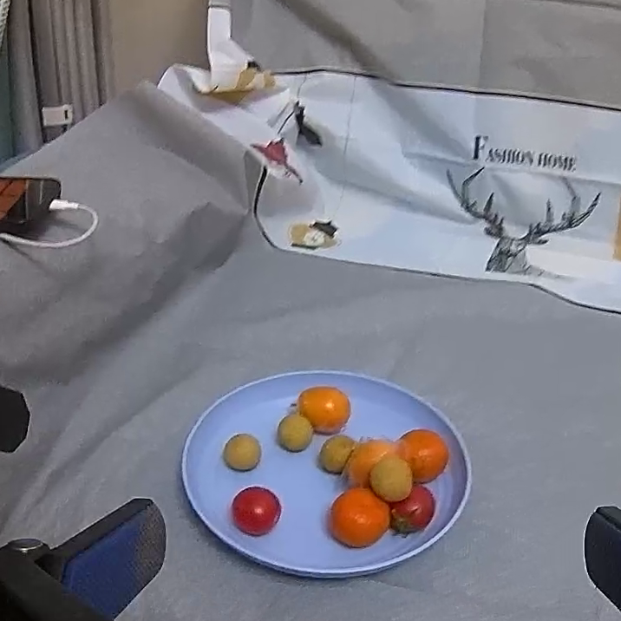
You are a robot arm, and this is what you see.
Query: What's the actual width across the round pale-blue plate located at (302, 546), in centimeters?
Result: That'd be about 19.8 centimeters.
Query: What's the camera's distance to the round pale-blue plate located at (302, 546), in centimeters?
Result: Roughly 39.9 centimeters from the viewpoint.
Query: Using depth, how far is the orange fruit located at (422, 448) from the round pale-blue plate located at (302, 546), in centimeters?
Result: 10.9 centimeters or so.
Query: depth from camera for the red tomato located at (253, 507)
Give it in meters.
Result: Somewhere near 0.398 meters.
